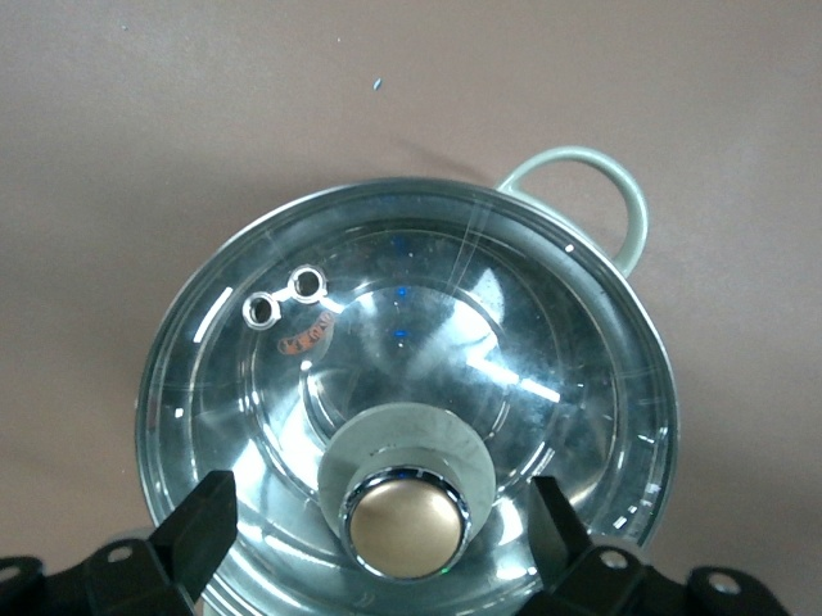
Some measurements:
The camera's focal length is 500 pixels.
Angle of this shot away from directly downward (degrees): 11°
